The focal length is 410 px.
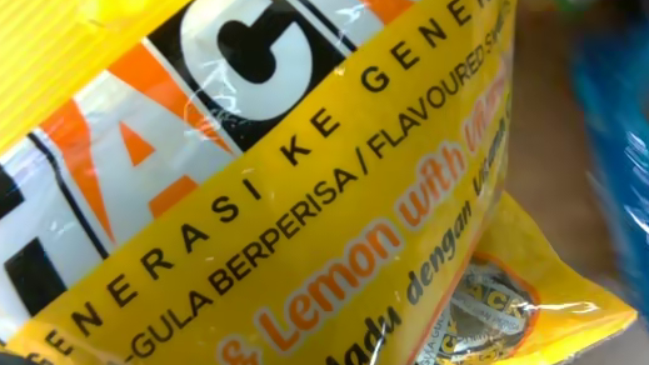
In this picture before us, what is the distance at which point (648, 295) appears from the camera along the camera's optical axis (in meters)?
0.222

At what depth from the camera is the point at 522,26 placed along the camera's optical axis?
0.232 meters

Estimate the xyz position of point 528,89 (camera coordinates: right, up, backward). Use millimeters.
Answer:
(120, 55, -236)

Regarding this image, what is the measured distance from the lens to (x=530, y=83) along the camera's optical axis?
0.235 meters

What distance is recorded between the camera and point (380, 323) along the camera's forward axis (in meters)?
0.062

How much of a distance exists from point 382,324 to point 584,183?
23.3cm

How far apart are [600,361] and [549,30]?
0.691 feet

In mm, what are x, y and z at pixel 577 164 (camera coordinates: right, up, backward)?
(153, 11, -239)

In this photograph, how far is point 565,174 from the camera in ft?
0.786

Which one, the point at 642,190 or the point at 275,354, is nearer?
the point at 275,354

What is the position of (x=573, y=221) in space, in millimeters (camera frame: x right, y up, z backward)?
(153, -24, -242)

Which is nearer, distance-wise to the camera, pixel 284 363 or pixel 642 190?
pixel 284 363

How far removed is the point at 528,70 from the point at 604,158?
0.068 meters

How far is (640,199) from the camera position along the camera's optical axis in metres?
0.222

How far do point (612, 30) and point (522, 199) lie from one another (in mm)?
110

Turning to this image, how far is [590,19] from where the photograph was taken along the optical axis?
23.1 centimetres

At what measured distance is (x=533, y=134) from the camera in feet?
0.780

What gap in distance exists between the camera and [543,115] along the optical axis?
0.237m

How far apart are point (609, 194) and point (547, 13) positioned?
113mm
